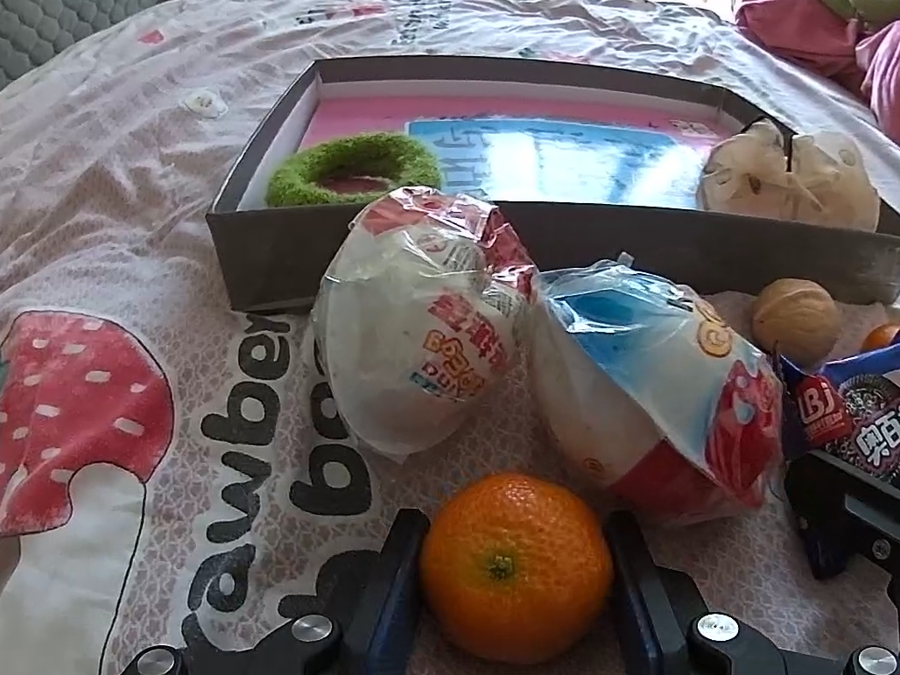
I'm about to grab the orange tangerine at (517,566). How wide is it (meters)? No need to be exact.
0.04 meters
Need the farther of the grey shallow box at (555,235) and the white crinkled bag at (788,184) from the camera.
the white crinkled bag
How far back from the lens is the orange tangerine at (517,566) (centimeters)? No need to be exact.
10 centimeters
